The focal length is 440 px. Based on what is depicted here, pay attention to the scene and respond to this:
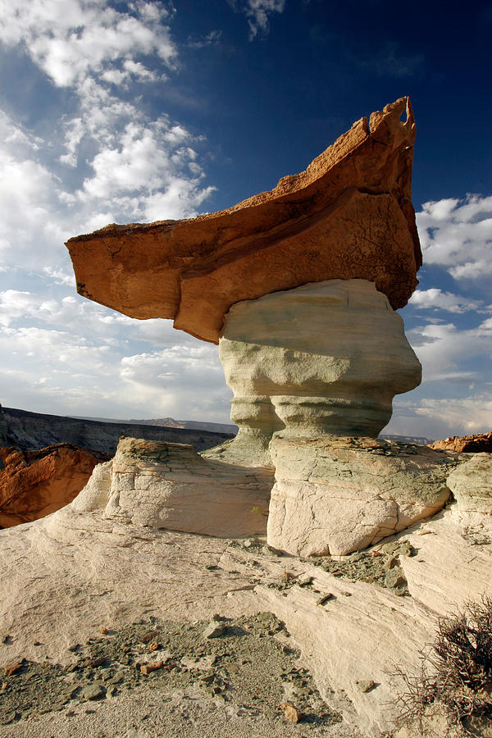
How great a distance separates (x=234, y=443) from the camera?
726 cm

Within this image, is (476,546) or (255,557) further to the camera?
(255,557)

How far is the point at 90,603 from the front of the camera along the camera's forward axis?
4.14m

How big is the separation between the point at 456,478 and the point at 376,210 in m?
4.27

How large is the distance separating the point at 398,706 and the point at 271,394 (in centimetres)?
468

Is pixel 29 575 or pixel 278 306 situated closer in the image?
pixel 29 575

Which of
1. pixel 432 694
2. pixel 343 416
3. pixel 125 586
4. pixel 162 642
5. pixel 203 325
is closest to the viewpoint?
pixel 432 694

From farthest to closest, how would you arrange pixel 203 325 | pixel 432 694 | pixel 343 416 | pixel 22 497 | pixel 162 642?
pixel 22 497 > pixel 203 325 > pixel 343 416 > pixel 162 642 > pixel 432 694

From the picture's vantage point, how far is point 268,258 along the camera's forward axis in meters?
7.07

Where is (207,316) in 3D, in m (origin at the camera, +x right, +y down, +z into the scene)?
(-0.72, -0.96, 8.13)

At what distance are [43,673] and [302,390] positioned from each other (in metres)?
4.64

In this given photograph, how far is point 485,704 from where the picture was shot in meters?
2.54

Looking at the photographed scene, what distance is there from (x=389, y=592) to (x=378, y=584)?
0.16m

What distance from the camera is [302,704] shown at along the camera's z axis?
282 cm

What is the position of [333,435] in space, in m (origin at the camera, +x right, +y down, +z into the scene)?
(1.28, 0.97, 6.48)

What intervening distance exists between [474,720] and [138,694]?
2.05m

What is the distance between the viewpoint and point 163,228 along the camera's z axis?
7.05 meters

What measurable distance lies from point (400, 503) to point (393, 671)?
181cm

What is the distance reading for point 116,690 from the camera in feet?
9.85

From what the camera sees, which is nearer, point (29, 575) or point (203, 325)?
point (29, 575)

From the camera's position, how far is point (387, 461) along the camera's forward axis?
16.0ft

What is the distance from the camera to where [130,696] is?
2912 mm

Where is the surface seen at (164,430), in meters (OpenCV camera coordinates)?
(-5.33, 3.99, 28.92)
